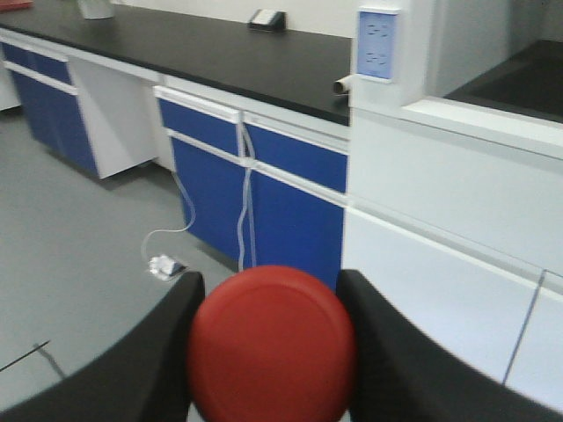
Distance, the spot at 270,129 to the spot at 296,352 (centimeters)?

109.0 cm

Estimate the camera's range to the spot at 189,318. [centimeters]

10.1 cm

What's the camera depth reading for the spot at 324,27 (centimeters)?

158.9 cm

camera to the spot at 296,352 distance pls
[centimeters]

9.7 cm

